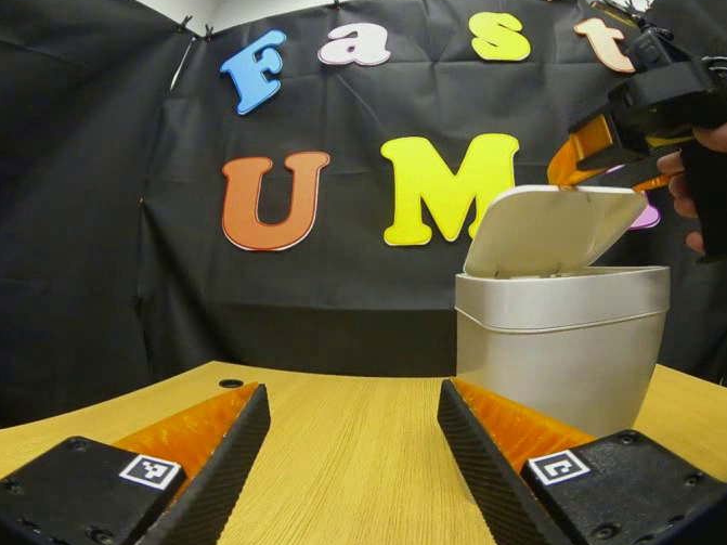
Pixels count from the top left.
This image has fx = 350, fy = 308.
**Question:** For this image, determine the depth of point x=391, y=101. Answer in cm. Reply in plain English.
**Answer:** 78.1 centimetres.

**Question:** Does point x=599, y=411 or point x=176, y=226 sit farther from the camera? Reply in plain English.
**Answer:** Point x=176, y=226, it's more distant.

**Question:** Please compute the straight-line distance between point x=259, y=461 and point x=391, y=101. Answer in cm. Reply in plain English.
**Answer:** Best guess: 89.8 centimetres.

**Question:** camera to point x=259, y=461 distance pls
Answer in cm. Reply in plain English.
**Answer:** That's 37.1 centimetres.

